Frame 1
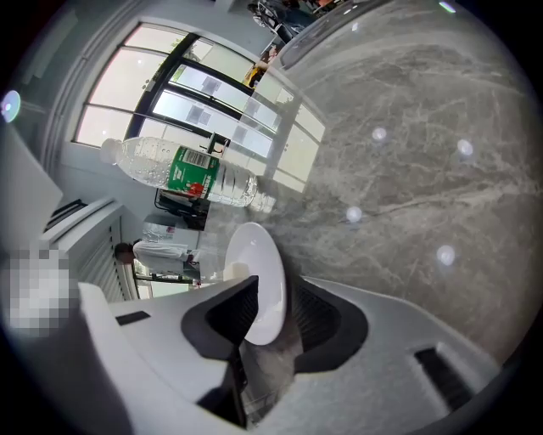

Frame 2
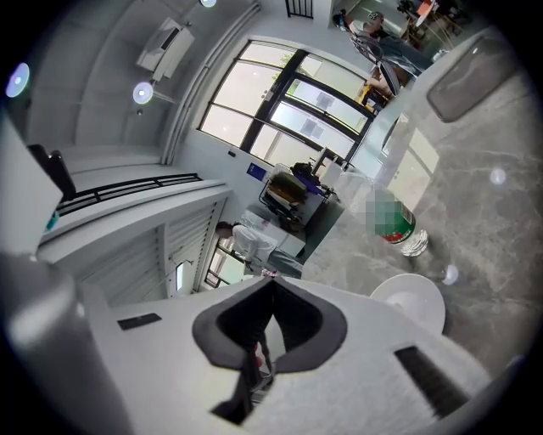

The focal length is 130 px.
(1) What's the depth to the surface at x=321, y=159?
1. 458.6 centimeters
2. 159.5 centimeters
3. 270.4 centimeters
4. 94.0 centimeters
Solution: 3. 270.4 centimeters
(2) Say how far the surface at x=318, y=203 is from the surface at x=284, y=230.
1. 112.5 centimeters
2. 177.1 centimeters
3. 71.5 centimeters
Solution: 1. 112.5 centimeters
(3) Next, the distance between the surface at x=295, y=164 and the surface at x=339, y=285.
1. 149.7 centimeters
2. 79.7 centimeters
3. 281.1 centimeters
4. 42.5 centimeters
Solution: 3. 281.1 centimeters
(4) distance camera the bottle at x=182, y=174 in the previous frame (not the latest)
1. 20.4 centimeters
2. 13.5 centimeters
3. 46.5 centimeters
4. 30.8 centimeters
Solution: 2. 13.5 centimeters
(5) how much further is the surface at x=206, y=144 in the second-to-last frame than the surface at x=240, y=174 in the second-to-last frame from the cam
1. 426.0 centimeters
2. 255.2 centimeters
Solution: 2. 255.2 centimeters
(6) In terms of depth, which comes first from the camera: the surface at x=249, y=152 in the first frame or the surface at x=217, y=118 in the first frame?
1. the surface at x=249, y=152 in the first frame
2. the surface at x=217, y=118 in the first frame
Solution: 1. the surface at x=249, y=152 in the first frame
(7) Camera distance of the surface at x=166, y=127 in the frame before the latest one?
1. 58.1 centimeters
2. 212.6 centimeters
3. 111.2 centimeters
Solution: 2. 212.6 centimeters
